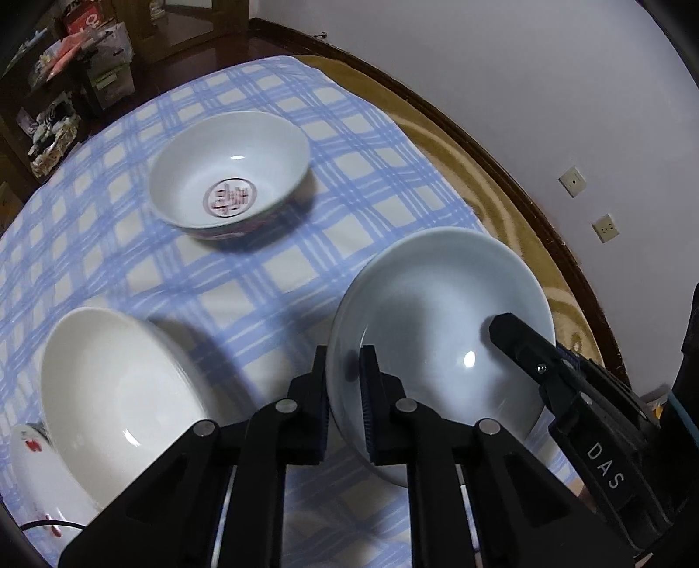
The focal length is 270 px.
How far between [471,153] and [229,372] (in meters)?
1.071

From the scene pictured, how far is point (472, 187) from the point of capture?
0.266m

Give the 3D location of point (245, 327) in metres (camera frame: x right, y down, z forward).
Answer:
(-0.065, 0.028, 0.166)

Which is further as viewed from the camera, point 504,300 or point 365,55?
point 365,55

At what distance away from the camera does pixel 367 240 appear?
0.201 meters

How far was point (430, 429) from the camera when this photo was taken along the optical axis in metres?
0.065

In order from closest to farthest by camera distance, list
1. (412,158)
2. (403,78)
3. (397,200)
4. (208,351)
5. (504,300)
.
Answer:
(504,300)
(208,351)
(397,200)
(412,158)
(403,78)

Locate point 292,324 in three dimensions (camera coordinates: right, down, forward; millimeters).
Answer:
(-35, 26, 173)

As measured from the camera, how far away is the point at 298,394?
8.6 centimetres

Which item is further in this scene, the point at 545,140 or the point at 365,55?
the point at 365,55

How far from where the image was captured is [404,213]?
220 mm

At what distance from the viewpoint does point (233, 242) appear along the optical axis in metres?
0.184

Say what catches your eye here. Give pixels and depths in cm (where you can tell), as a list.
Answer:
- pale blue bowl (441,315): 13.8 cm
- red emblem (230,198): 19.1 cm
- blue checked cloth (284,271): 18.4 cm
- wide white bowl (117,393)

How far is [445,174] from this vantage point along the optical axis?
0.855 ft

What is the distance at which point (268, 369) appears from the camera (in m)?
0.161

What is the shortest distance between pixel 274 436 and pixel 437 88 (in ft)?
3.777

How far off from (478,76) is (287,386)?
104.9cm

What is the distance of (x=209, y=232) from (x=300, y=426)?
0.117m
